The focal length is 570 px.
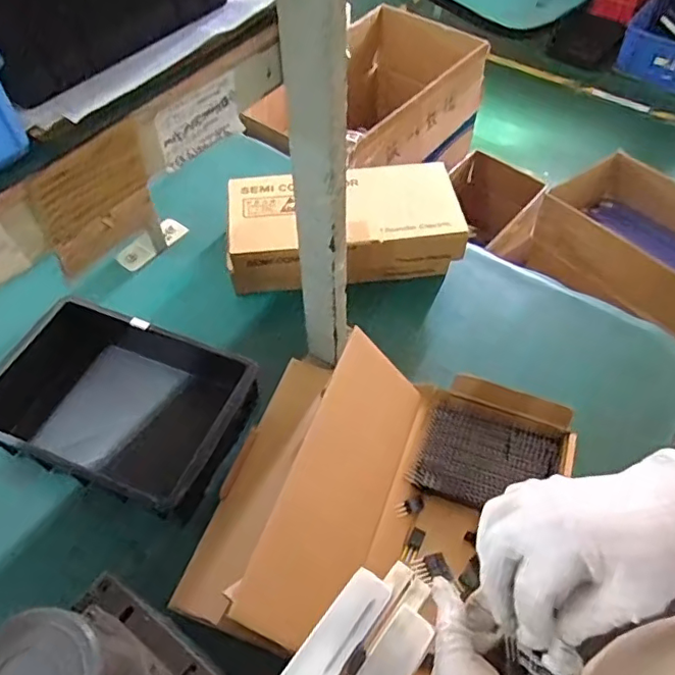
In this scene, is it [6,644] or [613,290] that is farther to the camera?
[613,290]

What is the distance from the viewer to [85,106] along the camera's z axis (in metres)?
0.368

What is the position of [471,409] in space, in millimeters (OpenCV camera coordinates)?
(167, 89, 702)

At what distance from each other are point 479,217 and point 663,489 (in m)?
1.689

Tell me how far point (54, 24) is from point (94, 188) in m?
0.100

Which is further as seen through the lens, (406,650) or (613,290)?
(613,290)

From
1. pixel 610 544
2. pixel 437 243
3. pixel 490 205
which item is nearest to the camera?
pixel 610 544

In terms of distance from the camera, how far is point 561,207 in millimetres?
1167

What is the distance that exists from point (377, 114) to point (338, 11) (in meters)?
1.608

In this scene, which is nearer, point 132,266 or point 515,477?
point 515,477

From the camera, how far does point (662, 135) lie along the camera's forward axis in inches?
93.60

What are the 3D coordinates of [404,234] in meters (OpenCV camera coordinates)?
(0.093, -0.144, 0.790)

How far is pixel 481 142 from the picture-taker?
2.249 metres

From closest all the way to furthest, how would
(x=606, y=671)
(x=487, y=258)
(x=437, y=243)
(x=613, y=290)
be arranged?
(x=606, y=671)
(x=437, y=243)
(x=487, y=258)
(x=613, y=290)

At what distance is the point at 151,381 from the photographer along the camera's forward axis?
774mm

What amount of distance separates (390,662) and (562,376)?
0.609 m

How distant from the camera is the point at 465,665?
34.6 centimetres

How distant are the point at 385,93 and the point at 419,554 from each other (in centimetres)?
157.8

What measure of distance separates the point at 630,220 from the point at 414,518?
38.23 inches

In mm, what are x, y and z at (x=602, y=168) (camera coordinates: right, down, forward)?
(581, -370, 1234)

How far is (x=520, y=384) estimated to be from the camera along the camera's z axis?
0.830m

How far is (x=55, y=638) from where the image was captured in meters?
0.319

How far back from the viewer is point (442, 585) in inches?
15.48
